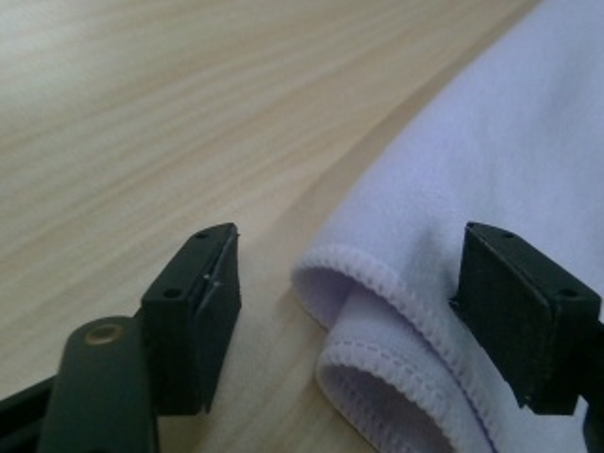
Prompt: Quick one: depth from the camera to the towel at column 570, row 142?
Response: 16.4 cm

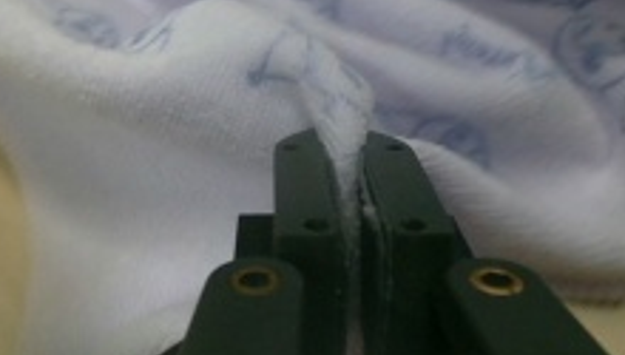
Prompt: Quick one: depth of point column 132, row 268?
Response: 13.5 cm

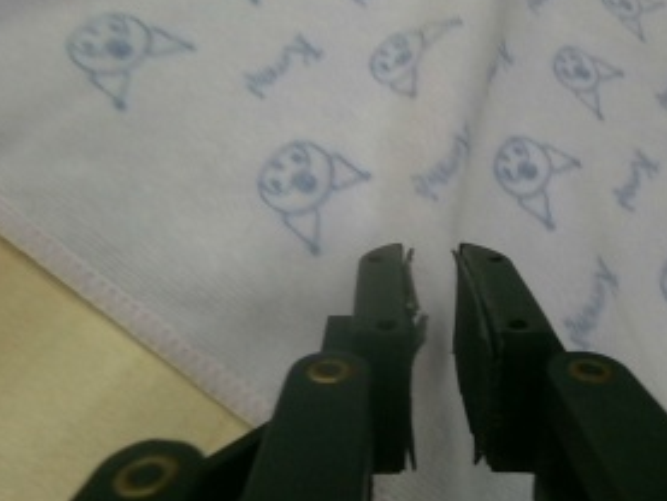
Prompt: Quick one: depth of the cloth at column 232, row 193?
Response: 12.9 cm

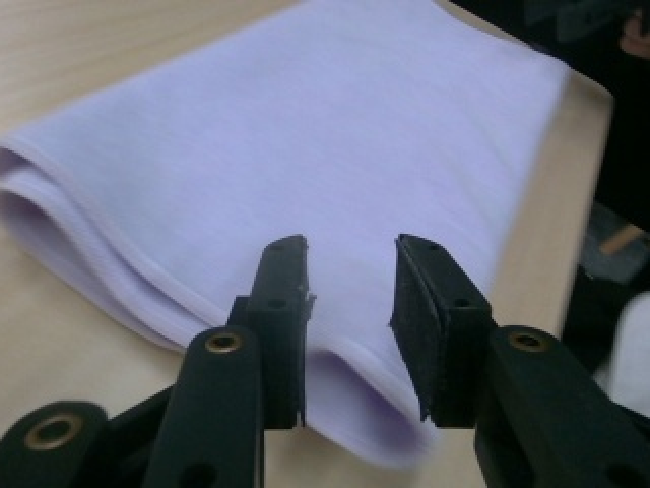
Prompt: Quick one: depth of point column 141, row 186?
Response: 18.6 cm

